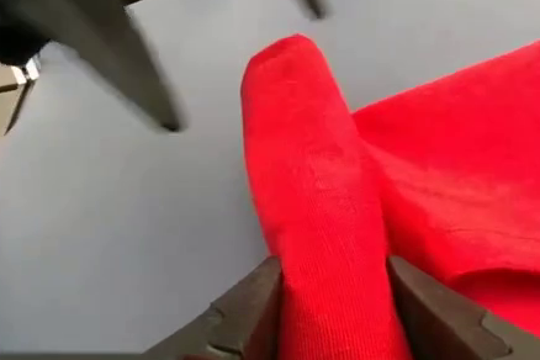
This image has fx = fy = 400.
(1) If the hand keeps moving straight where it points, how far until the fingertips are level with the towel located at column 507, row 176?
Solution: 26 millimetres
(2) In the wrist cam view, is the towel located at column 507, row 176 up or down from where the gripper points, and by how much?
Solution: up: 19 millimetres
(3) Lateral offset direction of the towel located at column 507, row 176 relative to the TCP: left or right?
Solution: right
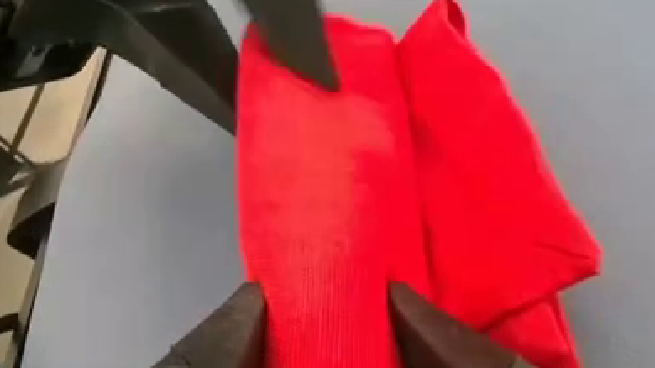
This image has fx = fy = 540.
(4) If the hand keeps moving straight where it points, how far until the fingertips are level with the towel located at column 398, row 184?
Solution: 10 millimetres
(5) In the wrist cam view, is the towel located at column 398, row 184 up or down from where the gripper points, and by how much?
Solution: up: 21 millimetres
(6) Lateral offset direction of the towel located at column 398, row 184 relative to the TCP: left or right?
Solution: right
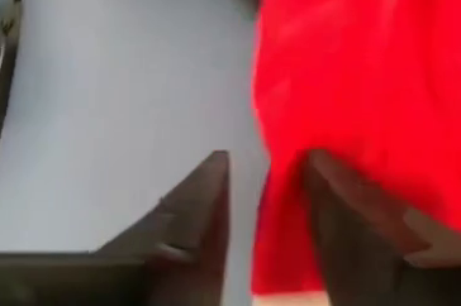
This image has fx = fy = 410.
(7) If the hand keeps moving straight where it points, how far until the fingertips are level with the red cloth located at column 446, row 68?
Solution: 7 millimetres
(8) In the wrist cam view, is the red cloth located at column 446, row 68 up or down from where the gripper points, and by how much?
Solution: up: 24 millimetres
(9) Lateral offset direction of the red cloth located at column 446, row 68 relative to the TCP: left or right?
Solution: right
